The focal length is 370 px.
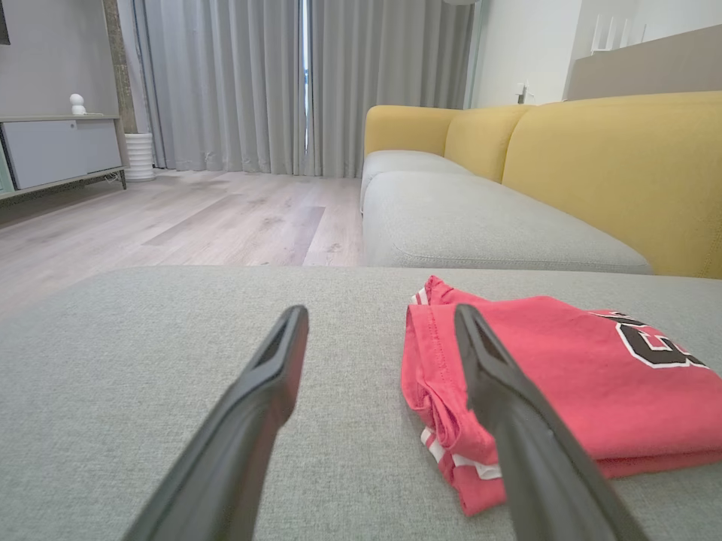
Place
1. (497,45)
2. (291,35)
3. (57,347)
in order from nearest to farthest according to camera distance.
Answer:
(57,347), (497,45), (291,35)

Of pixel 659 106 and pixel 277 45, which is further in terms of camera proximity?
pixel 277 45

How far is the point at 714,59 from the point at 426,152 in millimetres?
1750

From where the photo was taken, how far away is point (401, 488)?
0.193 m

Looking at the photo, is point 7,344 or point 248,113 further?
point 248,113

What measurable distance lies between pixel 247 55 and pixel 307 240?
2.481 m

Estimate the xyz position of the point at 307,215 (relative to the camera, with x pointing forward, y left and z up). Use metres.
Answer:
(2.237, 0.315, 0.331)

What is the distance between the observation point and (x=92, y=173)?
2350 millimetres

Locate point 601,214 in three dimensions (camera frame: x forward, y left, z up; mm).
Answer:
(932, -631, 148)

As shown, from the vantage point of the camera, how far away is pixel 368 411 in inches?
9.40

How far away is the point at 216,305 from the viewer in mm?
370

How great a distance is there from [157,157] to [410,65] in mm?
2556

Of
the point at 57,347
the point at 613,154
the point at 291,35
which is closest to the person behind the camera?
the point at 57,347

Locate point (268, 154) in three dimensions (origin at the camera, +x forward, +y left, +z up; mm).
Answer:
(3667, 893, 1133)

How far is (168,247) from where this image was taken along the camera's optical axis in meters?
1.610

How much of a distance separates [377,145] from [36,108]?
7.112 feet

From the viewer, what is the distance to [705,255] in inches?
25.50

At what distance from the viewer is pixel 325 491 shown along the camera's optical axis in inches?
7.51

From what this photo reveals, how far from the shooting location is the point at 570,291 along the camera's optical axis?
419 mm

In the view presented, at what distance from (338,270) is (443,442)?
31.6cm

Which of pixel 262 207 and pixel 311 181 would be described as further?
pixel 311 181

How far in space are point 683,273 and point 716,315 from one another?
0.394 m

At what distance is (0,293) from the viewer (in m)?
1.172
